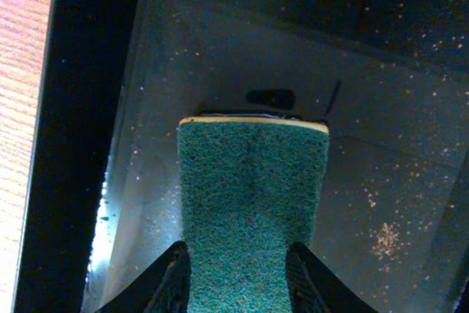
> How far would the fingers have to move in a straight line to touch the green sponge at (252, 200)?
2.0 cm
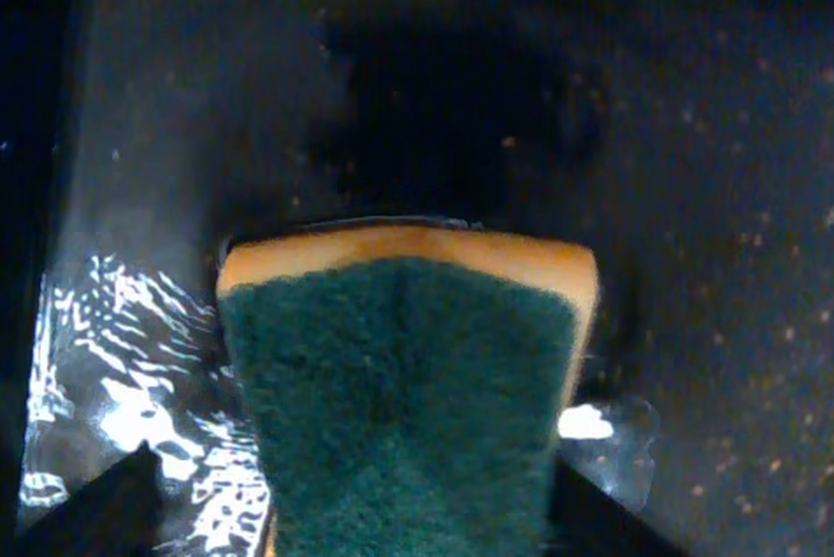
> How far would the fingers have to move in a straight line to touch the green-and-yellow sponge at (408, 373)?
3.0 cm
